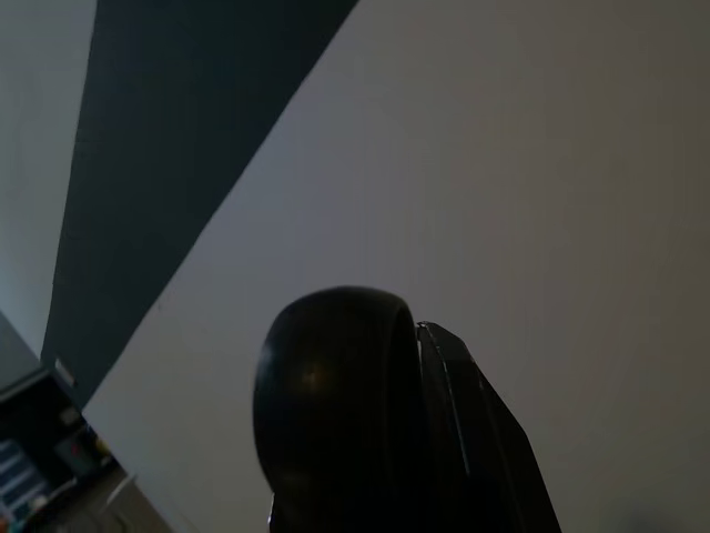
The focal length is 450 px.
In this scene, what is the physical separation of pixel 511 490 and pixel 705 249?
0.189 metres

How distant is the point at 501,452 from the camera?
0.069 metres

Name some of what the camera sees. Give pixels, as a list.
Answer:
- black handle knob (332, 411)

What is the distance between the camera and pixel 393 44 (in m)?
0.236

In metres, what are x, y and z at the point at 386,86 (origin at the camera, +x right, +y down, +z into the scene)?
(0.018, -0.097, 0.249)

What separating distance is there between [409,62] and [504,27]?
0.166 ft

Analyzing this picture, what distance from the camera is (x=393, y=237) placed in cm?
29.2

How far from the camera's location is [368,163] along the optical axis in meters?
0.279

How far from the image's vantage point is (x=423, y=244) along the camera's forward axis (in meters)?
0.281

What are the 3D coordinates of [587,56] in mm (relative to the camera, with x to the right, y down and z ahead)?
(99, -87, 191)

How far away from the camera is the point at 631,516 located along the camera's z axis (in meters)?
0.278

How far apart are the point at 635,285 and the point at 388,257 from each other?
14.1 cm

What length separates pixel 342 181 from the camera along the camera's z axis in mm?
295

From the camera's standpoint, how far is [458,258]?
27.0cm

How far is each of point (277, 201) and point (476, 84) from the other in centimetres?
16.7

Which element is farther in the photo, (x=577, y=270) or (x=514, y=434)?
(x=577, y=270)

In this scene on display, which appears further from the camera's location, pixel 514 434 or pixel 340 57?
pixel 340 57

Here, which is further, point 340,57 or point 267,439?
point 340,57
